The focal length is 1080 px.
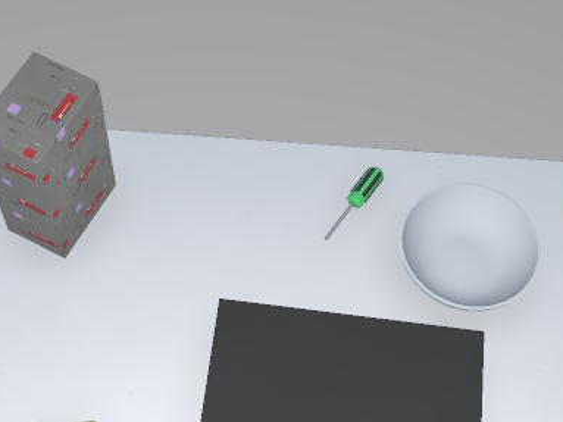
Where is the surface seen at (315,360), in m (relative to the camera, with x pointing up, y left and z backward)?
(-0.132, -0.030, -0.951)

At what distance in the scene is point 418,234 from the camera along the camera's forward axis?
1066 mm

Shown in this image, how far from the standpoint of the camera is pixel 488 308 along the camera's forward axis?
100.0 centimetres

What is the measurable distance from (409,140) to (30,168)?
1.070 meters

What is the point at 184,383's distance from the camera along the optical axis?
997mm

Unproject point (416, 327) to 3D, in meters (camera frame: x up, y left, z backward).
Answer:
(-0.104, -0.122, -0.972)

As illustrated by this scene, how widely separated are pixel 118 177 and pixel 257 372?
275 millimetres

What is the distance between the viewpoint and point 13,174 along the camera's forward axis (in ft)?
3.080

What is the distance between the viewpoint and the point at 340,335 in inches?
37.95

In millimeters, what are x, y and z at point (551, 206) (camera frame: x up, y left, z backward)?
(4, -276, -1107)

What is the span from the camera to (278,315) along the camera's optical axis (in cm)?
97.0

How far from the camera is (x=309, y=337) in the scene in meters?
0.962

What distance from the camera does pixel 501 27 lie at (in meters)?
2.015

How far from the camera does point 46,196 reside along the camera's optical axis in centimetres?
94.4
